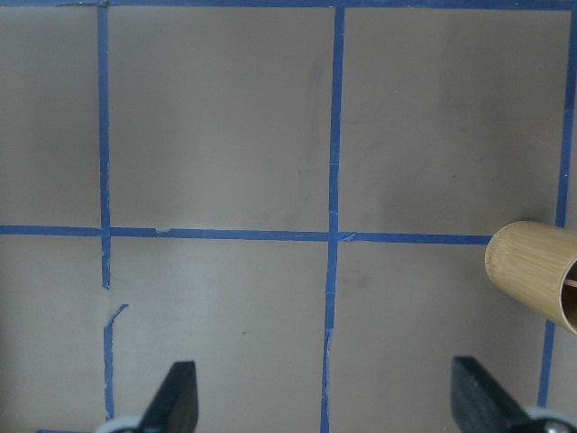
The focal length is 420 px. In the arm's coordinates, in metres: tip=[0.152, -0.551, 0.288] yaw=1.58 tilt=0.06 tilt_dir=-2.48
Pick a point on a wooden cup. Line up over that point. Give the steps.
Wooden cup: pixel (535, 279)
Where the gripper would land: (312, 258)
Gap right in the image ≈ 0.184 m
Gap up in the image ≈ -0.005 m
Image right, in the arm's axes = (cos(yaw), sin(yaw)) = (cos(1.58), sin(1.58)) = (-0.009, 1.000)
Image up, in the arm's axes = (-sin(yaw), cos(yaw)) = (-1.000, -0.009)
Move = gap right × image right + gap up × image up = 0.184 × (-0.009, 1.000) + (-0.005) × (-1.000, -0.009) = (0.003, 0.184) m
Goal = tip + move = (0.152, -0.551) + (0.003, 0.184) = (0.155, -0.367) m
Distance to move = √(0.003² + 0.184²) = 0.184 m
Already lined up (within 0.02 m)? 0.184 ≥ 0.02, so no
